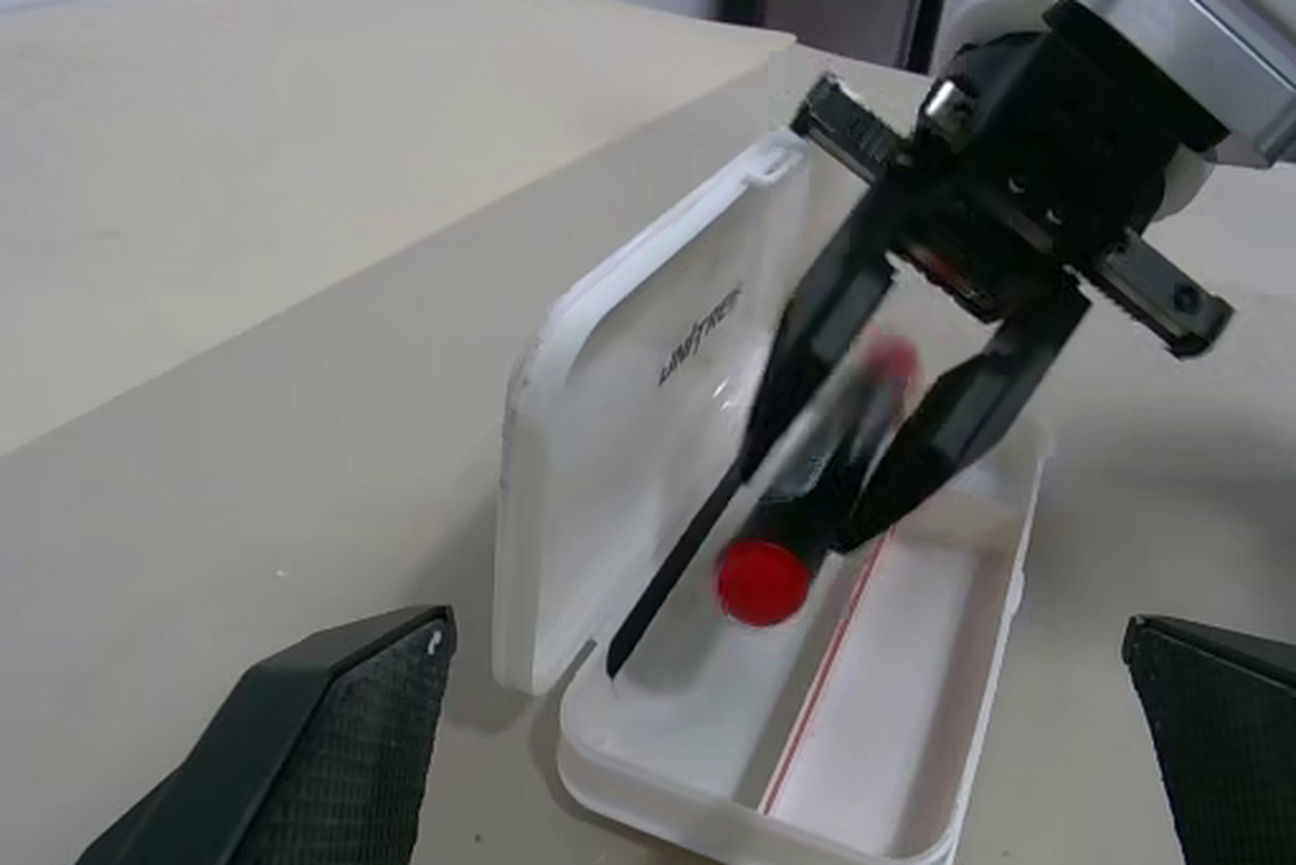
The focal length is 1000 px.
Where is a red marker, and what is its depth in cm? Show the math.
Location: (769, 564)
Edge pixels: (789, 462), (856, 499)
Span in pixels = √((856 - 789)² + (499 - 462)²) = 77 px
Real span ≈ 1.7 cm
Depth = focal length × real span / span in pixels = 1000 × 1.7 / 77 = 22.1 cm
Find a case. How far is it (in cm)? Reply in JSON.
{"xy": [805, 754], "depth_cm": 22.4}
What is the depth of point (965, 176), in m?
0.195
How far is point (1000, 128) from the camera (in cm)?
18.7
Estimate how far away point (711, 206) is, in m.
0.190
